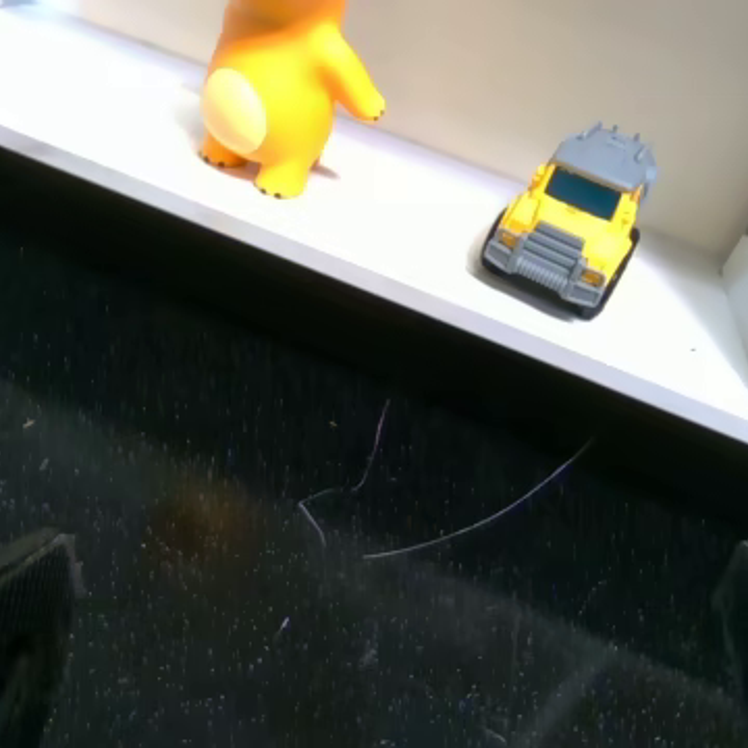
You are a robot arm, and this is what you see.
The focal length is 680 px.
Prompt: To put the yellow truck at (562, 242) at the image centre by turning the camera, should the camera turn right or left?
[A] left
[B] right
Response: B

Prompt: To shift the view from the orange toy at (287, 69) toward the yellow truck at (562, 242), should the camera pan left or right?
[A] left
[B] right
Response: B

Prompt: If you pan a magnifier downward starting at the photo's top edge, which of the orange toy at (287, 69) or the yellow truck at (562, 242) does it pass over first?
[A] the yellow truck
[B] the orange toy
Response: B

